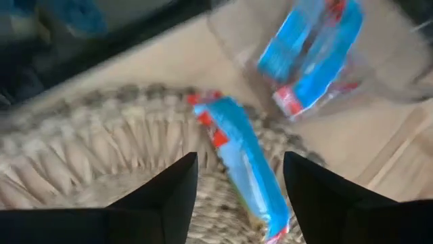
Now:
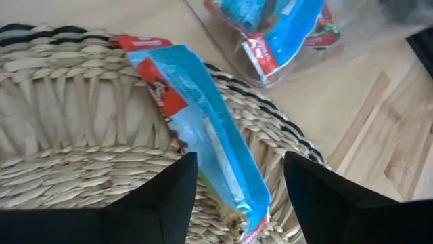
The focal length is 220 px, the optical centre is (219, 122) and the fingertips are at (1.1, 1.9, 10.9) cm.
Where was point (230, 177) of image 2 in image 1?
[257, 194]
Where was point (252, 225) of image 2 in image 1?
[272, 231]
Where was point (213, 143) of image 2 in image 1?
[246, 168]
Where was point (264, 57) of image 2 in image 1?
[292, 102]
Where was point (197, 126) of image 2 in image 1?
[235, 155]
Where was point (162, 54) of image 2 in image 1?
[215, 107]
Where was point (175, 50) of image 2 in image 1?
[223, 103]
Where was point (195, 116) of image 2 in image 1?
[235, 149]
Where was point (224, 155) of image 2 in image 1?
[254, 178]
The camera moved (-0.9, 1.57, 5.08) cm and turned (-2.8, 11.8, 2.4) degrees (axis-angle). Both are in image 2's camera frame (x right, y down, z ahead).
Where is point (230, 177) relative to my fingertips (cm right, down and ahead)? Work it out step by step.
Same point in image 1: (257, 194)
Lens distortion: small
Without the rotation = (257, 194) rotated by (2.8, -11.8, -2.4) degrees = (214, 181)
Shift in x = 214 - 230 = -16 px
Pixels from centre = 214 - 219 = -5 px
Depth = (focal length * move right - pixels from centre * move ahead) / shift = (220 * (-0.9) - (-5) * 5.08) / (-16) = (-198 - (-25.4)) / (-16) = -172.6 / (-16) = 10.8 cm
Right of the camera = (x - centre x) * depth / focal length = (230 - 219) * 10.8 / 220 = 0.5 cm
Down from the camera = (y - centre y) * depth / focal length = (177 - 122) * 10.8 / 220 = 2.7 cm
Offset = (right, down, depth) - fingertips = (0.5, 2.7, 10.8) - (1.1, 1.9, 10.9) = (-0.6, 0.8, -0.1) cm
Would closing now pinch that exact spot? yes
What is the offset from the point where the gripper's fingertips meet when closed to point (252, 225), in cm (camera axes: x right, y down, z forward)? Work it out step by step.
Same point in image 1: (272, 231)
Lens distortion: small
Without the rotation = (272, 231) rotated by (2.8, -11.8, -2.4) degrees = (229, 214)
Shift in x = 229 - 252 = -23 px
Pixels from centre = 229 - 219 = 10 px
Depth = (focal length * move right - pixels from centre * move ahead) / shift = (220 * (-0.9) - 10 * 5.08) / (-23) = (-198 - 50.8) / (-23) = -248.8 / (-23) = 10.8 cm
Right of the camera = (x - centre x) * depth / focal length = (252 - 219) * 10.8 / 220 = 1.6 cm
Down from the camera = (y - centre y) * depth / focal length = (225 - 122) * 10.8 / 220 = 5.1 cm
Offset = (right, down, depth) - fingertips = (1.6, 5.1, 10.8) - (1.1, 1.9, 10.9) = (0.5, 3.2, -0.1) cm
Would closing now pinch that exact spot? no
